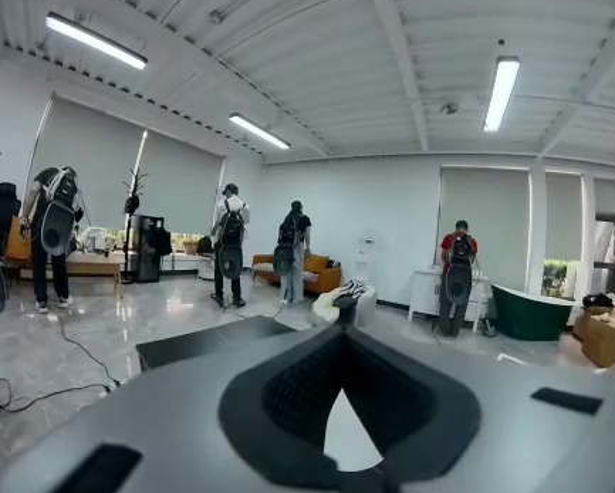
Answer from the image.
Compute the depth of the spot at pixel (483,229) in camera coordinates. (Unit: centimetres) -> 266.8cm or so.
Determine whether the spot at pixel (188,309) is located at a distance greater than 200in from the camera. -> No.
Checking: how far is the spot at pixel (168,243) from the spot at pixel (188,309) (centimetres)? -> 176.0cm
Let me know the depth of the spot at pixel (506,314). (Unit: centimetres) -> The spot at pixel (506,314) sits about 201.1cm away.
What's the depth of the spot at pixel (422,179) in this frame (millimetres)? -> Its depth is about 3123mm.
